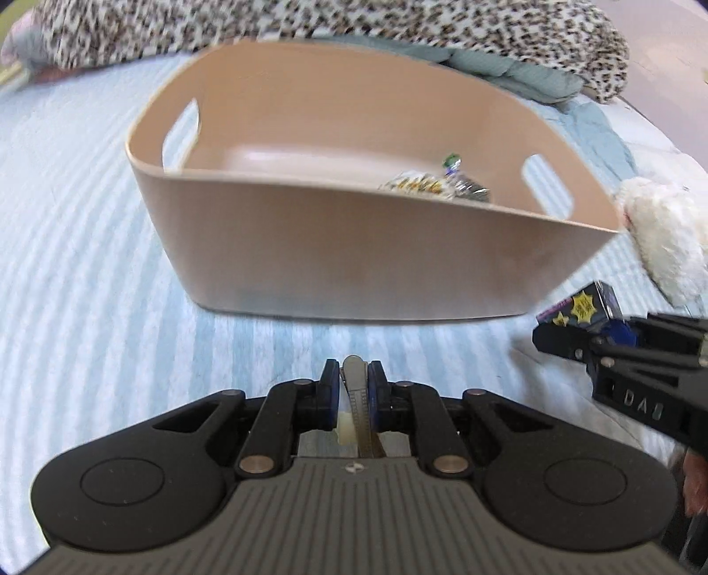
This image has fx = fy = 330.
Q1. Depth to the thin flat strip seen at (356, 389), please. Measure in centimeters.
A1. 12.9 cm

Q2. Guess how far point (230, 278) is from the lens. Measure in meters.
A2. 0.158 m

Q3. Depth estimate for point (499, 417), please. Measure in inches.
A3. 3.0 in

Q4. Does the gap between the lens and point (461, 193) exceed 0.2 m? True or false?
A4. true

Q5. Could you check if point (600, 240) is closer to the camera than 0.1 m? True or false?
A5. false

